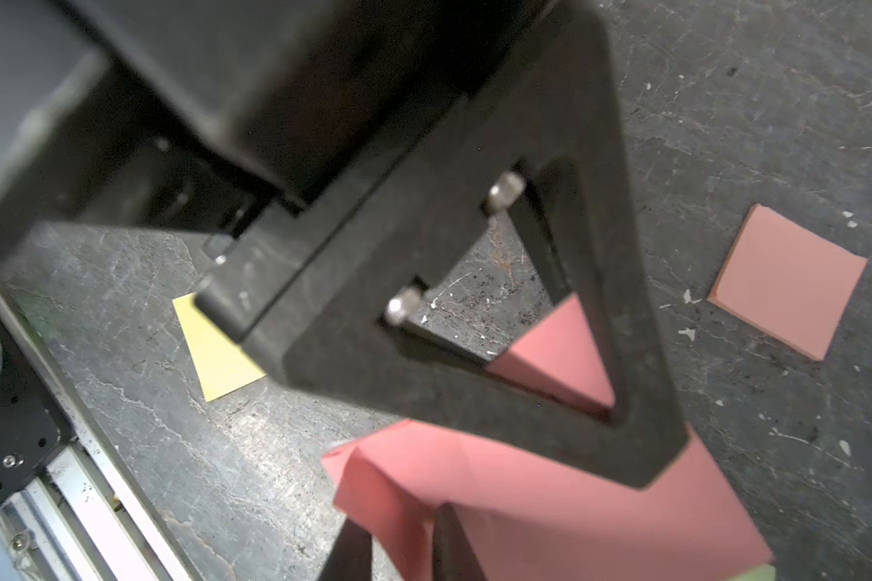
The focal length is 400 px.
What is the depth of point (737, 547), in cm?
9.0
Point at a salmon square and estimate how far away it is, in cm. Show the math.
Pixel: (788, 274)
Edges: (762, 331), (813, 233)
Apparent span = √((813 − 762)² + (331 − 233)²) = 110 px
Actual span ≈ 7.9 cm
Distance from the camera = focal length × actual span ÷ apparent span = 400 × 7.9 ÷ 110 = 28.7 cm
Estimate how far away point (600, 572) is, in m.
0.090
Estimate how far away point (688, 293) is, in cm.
28.7
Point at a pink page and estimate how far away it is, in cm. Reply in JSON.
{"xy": [591, 551], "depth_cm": 8.8}
